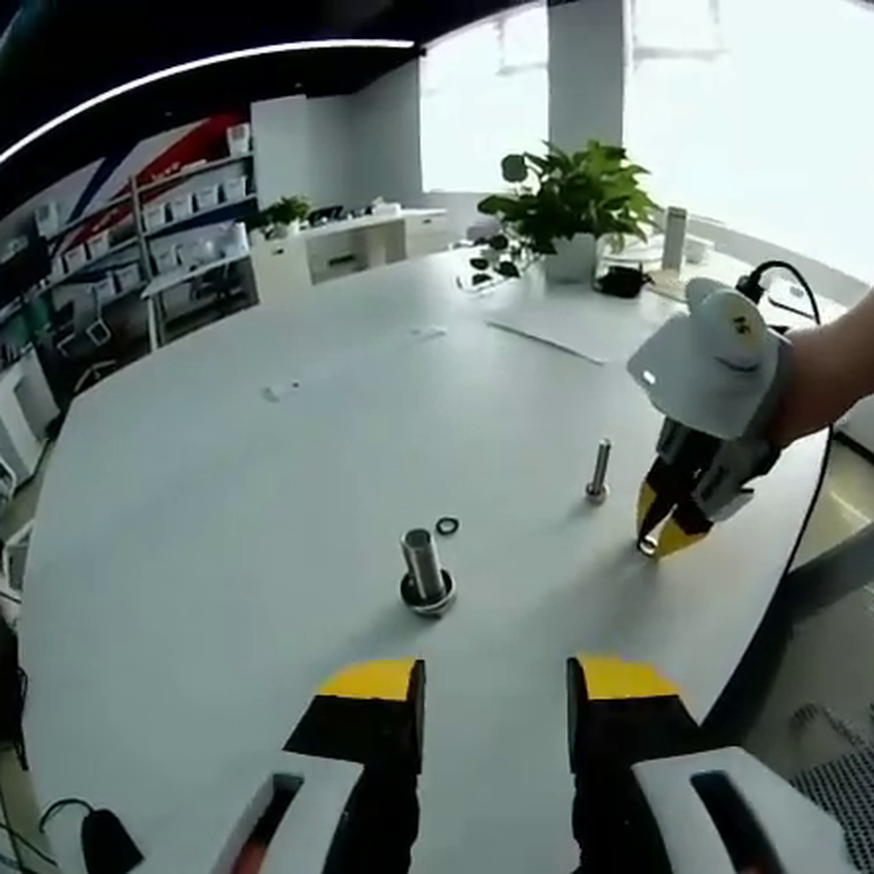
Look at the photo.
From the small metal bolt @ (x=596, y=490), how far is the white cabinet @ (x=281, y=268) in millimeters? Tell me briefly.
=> Estimated: 2997mm.
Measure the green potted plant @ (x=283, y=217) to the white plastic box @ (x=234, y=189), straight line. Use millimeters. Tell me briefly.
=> Just about 2294mm.
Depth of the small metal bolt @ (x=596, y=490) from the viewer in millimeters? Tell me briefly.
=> Roughly 346mm from the viewpoint.
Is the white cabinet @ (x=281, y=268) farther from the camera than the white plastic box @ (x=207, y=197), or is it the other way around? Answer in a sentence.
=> That's the white plastic box.
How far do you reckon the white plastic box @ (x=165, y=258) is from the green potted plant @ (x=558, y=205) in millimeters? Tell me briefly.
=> Around 5323mm, point to point.
